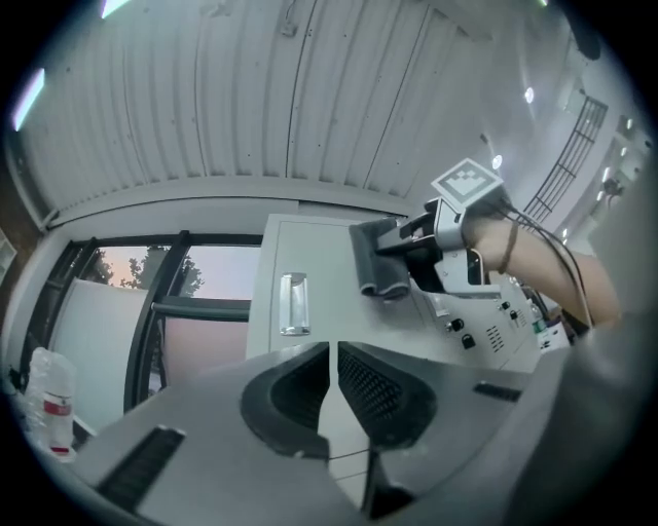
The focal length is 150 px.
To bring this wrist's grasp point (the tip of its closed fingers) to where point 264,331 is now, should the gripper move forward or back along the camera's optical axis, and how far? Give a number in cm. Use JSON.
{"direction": "forward", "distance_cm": 8.8}

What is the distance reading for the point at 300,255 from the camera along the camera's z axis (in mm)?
298

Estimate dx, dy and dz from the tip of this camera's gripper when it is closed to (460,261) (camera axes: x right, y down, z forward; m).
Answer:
(0.129, -0.056, 0.028)

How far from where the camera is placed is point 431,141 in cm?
103.9

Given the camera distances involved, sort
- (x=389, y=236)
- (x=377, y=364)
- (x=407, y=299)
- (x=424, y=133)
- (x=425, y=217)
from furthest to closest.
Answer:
1. (x=424, y=133)
2. (x=407, y=299)
3. (x=389, y=236)
4. (x=425, y=217)
5. (x=377, y=364)

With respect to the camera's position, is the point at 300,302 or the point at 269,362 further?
the point at 300,302

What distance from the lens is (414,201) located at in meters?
1.399

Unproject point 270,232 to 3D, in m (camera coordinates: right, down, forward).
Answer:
(-0.131, -0.068, 0.320)

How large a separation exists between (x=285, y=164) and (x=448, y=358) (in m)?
1.502

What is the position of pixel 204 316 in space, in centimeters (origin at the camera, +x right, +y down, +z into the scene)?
(-80.6, 33.7, 79.4)

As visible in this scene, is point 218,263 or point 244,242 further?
point 244,242

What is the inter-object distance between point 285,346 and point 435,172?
165.3 cm

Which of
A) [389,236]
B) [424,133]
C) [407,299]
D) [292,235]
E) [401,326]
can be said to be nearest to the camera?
[389,236]

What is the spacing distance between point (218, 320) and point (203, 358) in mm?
264

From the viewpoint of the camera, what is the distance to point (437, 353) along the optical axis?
0.723ft

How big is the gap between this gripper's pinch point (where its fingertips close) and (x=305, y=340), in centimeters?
11.6

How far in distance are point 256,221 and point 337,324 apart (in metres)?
1.279

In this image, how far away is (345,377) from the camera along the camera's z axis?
0.093 m

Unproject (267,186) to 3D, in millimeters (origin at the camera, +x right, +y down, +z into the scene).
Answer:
(-516, -631, 1135)

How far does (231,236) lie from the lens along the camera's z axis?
1262mm

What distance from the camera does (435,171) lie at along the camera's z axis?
112.1cm

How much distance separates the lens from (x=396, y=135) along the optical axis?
3.371 ft

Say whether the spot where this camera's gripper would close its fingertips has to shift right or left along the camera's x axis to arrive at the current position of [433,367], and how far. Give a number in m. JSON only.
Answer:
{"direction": "right", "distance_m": 0.041}

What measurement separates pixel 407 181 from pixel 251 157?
1.477m

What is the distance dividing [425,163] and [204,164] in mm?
1998

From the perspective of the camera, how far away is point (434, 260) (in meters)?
0.193

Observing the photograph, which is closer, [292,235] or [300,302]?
[300,302]
